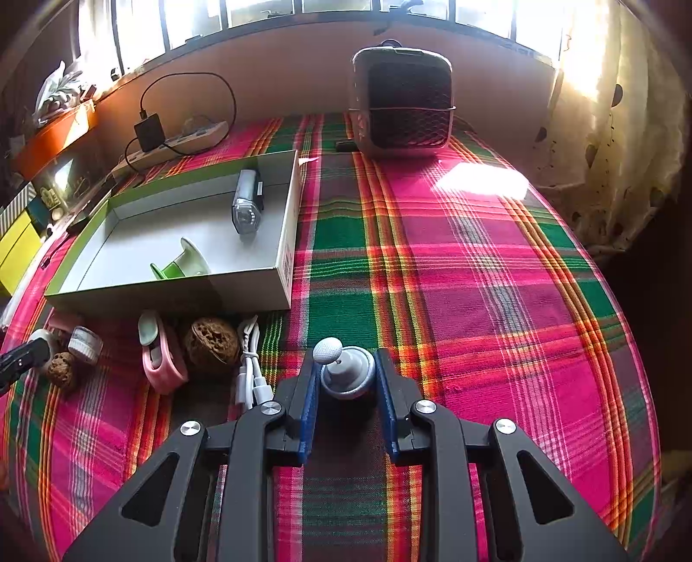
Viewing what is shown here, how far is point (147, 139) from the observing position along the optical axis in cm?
33.0

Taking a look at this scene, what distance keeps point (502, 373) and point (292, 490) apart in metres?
0.120

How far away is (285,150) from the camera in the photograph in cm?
30.8

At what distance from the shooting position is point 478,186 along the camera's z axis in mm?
240

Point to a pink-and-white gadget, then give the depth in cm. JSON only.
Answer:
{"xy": [160, 359], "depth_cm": 11.1}

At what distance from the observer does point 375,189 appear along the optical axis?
0.230 metres

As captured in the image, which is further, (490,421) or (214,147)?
(214,147)

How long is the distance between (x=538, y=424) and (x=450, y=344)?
2.76 inches

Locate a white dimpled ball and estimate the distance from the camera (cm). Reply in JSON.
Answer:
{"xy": [327, 351], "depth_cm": 10.1}

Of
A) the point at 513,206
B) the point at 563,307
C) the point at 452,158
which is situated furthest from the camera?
the point at 452,158

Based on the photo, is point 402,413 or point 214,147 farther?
point 214,147

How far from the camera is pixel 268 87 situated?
382 mm

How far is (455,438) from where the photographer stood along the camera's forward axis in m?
0.062

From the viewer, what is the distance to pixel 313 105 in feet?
1.371

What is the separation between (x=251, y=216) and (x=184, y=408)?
0.449ft

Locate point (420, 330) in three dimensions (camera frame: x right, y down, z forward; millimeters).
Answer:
(41, 22, 140)

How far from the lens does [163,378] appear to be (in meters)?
0.106

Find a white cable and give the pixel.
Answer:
(251,368)

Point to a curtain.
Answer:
[605,173]

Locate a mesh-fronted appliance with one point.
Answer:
(402,104)

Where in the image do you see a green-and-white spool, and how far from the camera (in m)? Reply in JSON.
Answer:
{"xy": [182, 263], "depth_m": 0.144}

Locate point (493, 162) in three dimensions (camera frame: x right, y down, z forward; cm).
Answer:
(20.2, -17.2, 28.9)

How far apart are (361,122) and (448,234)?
15.5cm
